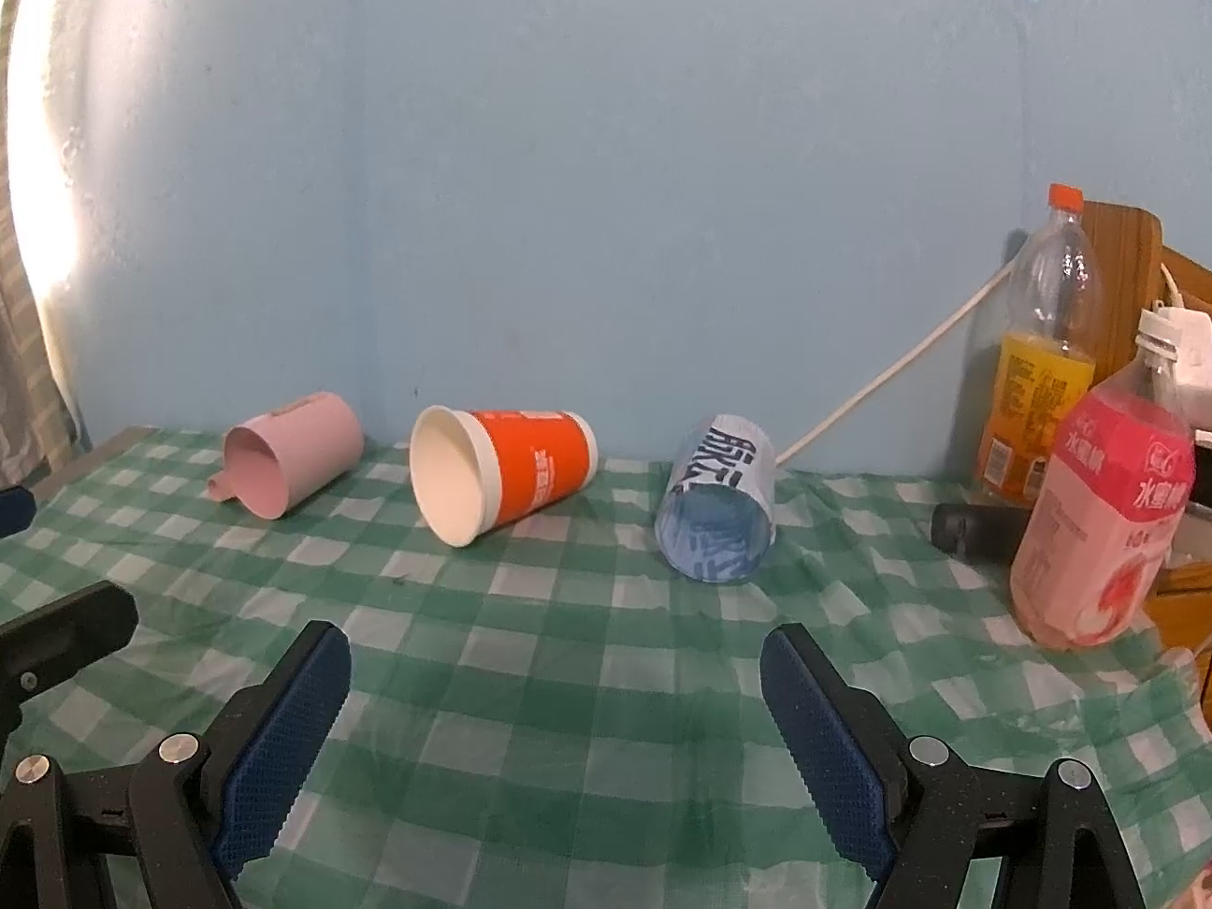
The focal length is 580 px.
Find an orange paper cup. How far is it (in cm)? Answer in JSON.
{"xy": [489, 484], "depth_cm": 33.2}
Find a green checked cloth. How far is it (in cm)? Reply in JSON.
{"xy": [552, 810], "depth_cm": 19.8}
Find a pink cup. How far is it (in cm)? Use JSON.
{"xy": [281, 455], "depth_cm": 36.5}
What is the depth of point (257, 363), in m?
0.51
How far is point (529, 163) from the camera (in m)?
0.39
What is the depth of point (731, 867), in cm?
16.9
